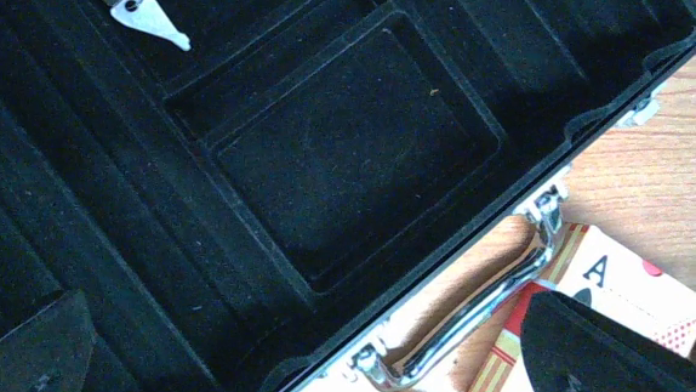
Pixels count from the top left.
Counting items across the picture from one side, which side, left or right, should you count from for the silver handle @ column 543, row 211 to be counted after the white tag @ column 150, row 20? Left.
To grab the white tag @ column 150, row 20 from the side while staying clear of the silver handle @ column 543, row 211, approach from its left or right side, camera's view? Left.
